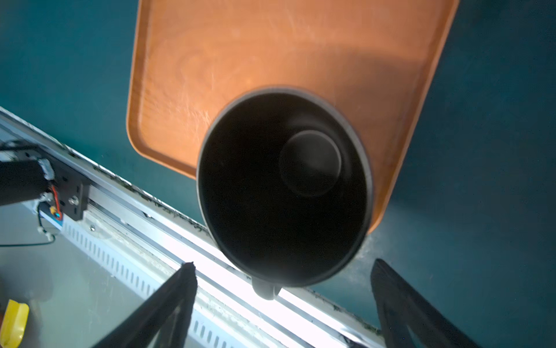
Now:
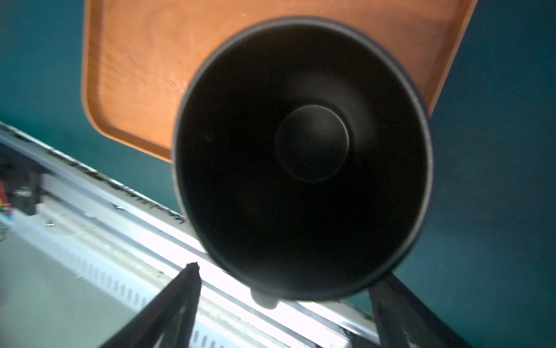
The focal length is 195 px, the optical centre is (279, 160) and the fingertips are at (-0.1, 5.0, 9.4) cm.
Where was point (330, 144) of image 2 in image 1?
[326, 165]
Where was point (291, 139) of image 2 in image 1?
[293, 160]
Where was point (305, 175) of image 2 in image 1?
[304, 190]
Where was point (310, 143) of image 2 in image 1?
[309, 164]
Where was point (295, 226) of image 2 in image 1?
[291, 233]
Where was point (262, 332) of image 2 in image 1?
[269, 335]
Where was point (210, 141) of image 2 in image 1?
[223, 165]
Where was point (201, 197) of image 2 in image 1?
[218, 206]
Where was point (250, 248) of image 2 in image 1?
[255, 248]
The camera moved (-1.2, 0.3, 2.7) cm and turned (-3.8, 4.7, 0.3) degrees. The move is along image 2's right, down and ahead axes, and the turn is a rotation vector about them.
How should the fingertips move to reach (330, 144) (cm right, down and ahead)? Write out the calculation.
Same point in image 1: (326, 165)
Lens distortion: small
Corrected for the turn = (326, 165) rotated by (3.8, -4.7, -0.3) degrees = (309, 152)
Shift in x = 309 - 330 = -21 px
Pixels from centre = 309 - 279 = 30 px
Depth = (focal length * move right - pixels from centre * move ahead) / shift = (195 * (-1.2) - 30 * 2.7) / (-21) = (-234 - 81) / (-21) = -315 / (-21) = 15.0 cm
Right of the camera = (x - centre x) * depth / focal length = (330 - 279) * 15.0 / 195 = 3.9 cm
Down from the camera = (y - centre y) * depth / focal length = (144 - 160) * 15.0 / 195 = -1.2 cm
From the fingertips = (right, down, depth) - fingertips = (3.9, -1.2, 15.0) - (-0.1, 5.0, 9.4) = (4.0, -6.2, 5.6) cm
Would closing now pinch that exact spot? no
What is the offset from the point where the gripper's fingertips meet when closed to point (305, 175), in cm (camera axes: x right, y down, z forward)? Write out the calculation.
Same point in image 1: (304, 190)
Lens distortion: small
Corrected for the turn = (304, 190) rotated by (3.8, -4.7, -0.3) degrees = (288, 177)
Shift in x = 288 - 305 = -17 px
Pixels from centre = 288 - 279 = 9 px
Depth = (focal length * move right - pixels from centre * move ahead) / shift = (195 * (-1.2) - 9 * 2.7) / (-17) = (-234 - 24.3) / (-17) = -258.3 / (-17) = 15.2 cm
Right of the camera: about 2.0 cm
Down from the camera: about 1.0 cm
From the fingertips = (right, down, depth) - fingertips = (2.0, 1.0, 15.2) - (-0.1, 5.0, 9.4) = (2.1, -4.0, 5.8) cm
Would closing now pinch that exact spot? no
